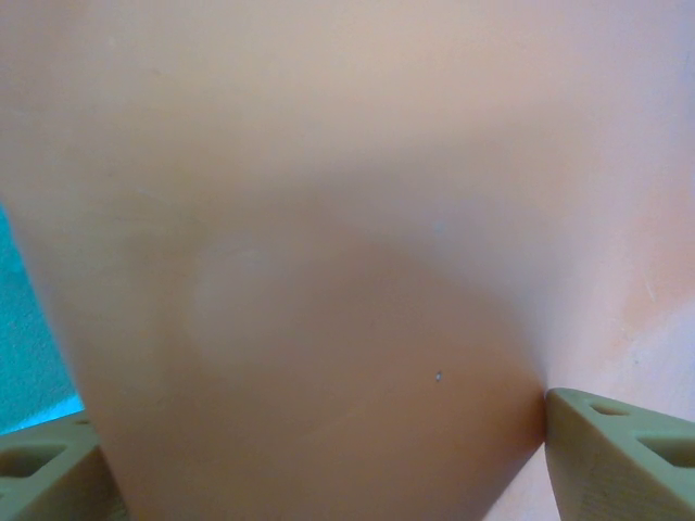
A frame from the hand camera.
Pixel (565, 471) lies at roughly 0.084 m from the camera.
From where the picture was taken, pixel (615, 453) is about 0.067 m away.
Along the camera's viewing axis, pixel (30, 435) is 0.074 m out.
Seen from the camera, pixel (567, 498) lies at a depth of 0.083 m.
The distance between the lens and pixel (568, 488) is 0.082 m.
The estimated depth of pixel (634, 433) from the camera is 0.070 m.
